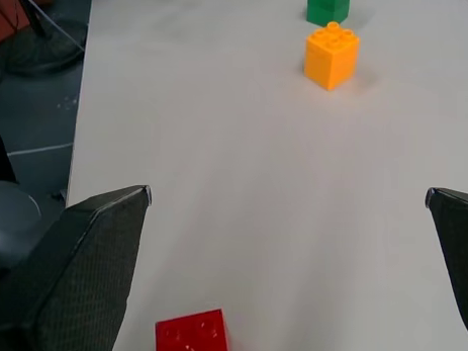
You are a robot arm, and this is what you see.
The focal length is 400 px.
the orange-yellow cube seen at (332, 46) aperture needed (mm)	40
